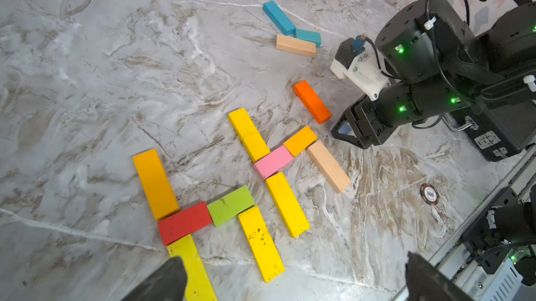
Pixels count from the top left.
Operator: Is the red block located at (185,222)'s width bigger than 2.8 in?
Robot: Nope
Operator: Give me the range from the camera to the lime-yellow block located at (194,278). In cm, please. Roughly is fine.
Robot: 27 cm
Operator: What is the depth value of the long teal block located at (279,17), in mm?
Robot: 509 mm
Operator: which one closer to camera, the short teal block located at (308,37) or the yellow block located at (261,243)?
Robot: The yellow block
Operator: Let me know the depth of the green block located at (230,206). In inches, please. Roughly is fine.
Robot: 12 in
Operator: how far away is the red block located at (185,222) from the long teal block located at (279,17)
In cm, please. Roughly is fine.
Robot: 44 cm
